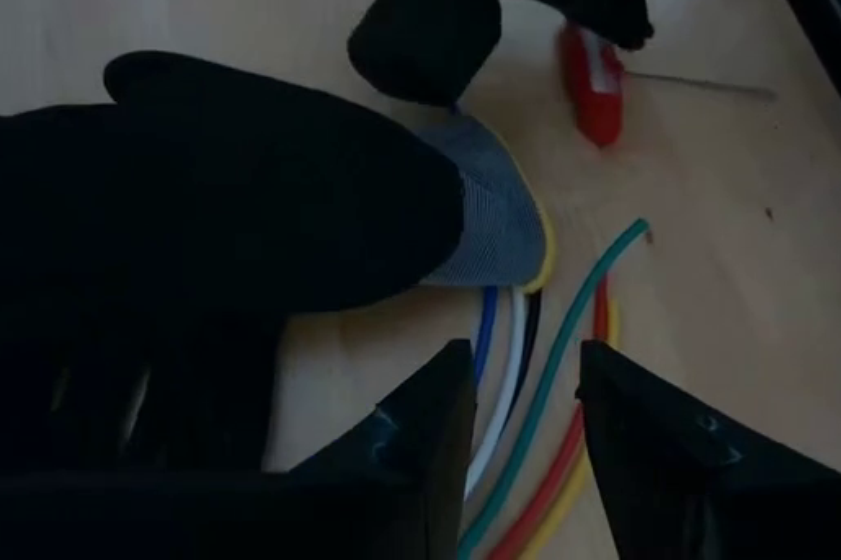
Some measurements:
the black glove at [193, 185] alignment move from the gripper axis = left by 0.095 metres / up by 0.024 metres
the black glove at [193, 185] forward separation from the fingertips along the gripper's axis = 0.060 metres
